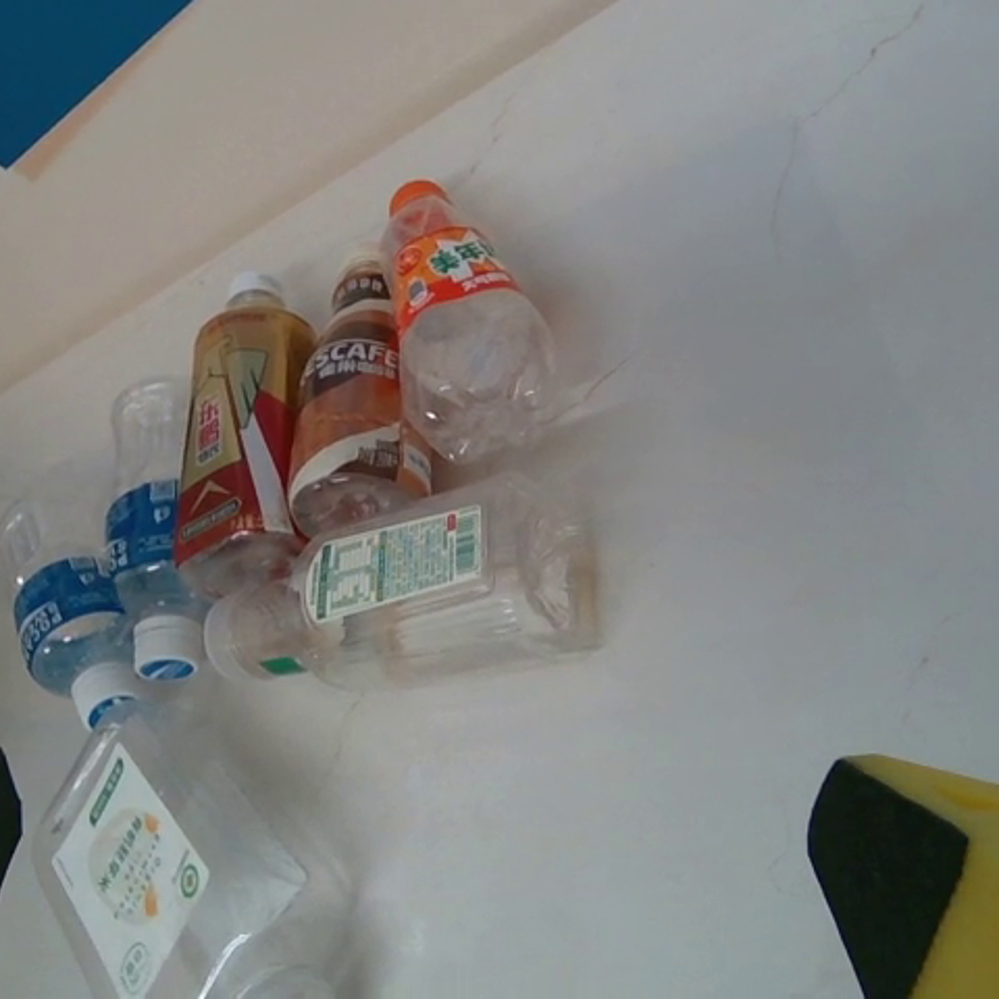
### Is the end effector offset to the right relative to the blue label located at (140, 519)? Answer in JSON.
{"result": true}

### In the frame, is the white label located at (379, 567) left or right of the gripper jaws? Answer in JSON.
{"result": "left"}

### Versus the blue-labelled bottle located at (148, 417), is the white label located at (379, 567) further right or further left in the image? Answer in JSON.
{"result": "right"}

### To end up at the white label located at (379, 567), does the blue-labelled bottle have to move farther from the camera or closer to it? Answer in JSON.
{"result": "closer"}

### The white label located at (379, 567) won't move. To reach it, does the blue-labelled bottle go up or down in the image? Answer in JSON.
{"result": "down"}

